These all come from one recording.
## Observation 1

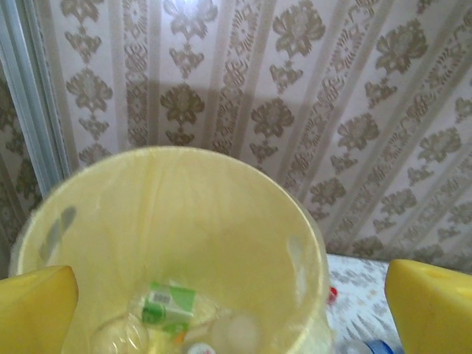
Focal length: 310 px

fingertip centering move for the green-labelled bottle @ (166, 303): 8.8 centimeters left; 31.7 centimeters down
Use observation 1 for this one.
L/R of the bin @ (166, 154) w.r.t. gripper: Left
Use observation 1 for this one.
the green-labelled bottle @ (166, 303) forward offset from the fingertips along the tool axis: 25.5 centimeters
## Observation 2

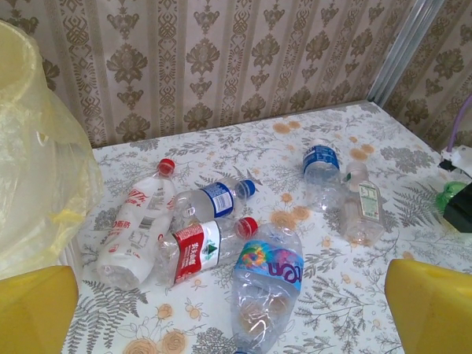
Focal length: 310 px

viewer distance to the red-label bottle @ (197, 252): 40.6 centimeters
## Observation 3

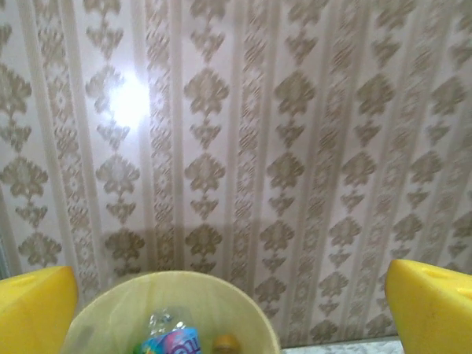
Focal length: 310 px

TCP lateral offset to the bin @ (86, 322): 19.0 centimeters left
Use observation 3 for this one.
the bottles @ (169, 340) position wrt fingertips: 7.6 centimeters left; 32.9 centimeters down; 20.3 centimeters forward
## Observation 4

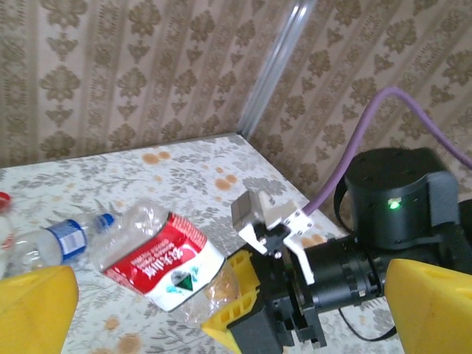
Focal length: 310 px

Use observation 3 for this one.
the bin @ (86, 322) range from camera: 41.8 centimeters
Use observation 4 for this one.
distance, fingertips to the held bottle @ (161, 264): 15.8 centimeters
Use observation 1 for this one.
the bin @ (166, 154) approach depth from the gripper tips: 27.4 centimeters
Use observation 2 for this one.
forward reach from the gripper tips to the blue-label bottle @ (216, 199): 32.6 centimeters
